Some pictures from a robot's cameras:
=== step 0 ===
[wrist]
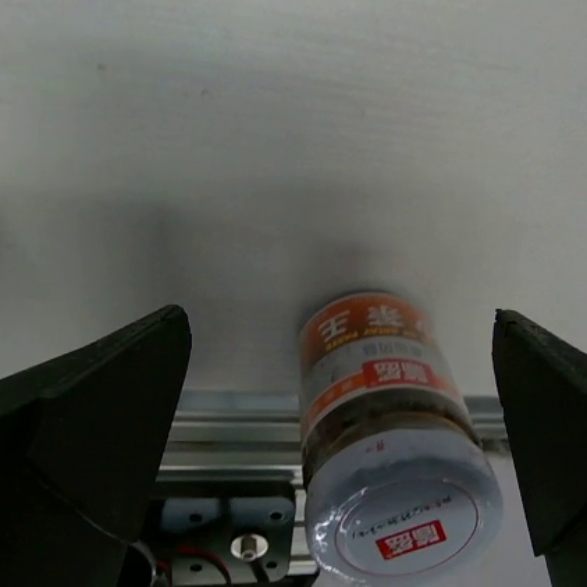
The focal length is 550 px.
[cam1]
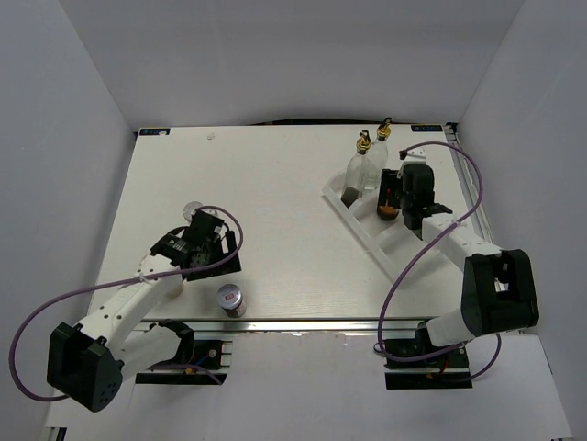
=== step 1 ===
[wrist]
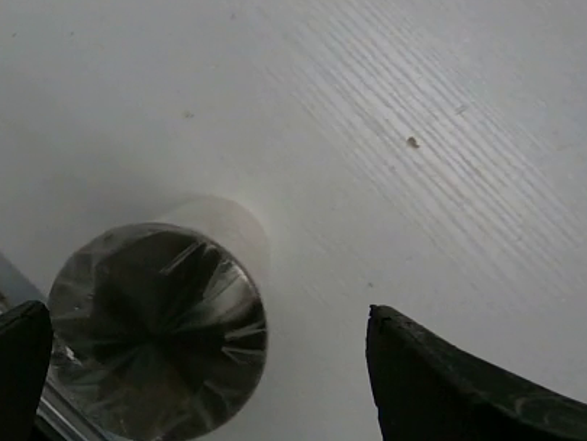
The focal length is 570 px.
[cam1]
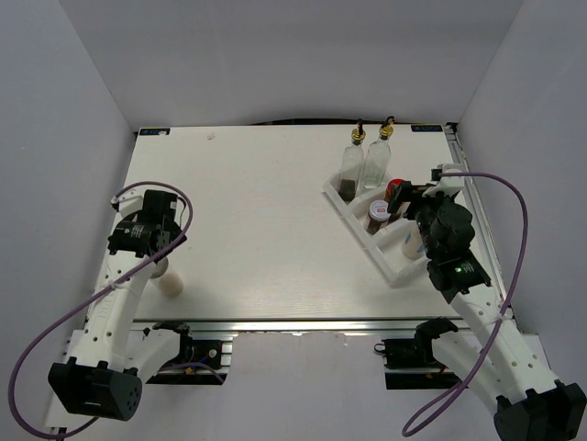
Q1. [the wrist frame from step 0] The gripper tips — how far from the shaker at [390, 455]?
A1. 0.042 m.

